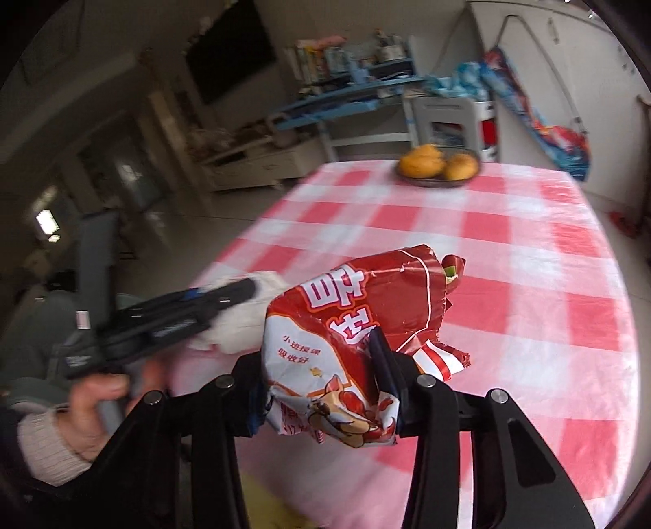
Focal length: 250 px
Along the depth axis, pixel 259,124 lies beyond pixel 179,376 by 135 centimeters.
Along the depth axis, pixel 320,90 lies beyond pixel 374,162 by 82 centimeters.
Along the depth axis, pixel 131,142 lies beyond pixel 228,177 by 88 centimeters.
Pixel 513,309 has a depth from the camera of 15 centimeters.
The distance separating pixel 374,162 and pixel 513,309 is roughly 39 centimeters.
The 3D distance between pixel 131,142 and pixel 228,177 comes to 305 centimeters.
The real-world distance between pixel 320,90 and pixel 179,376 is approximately 165 centimeters.
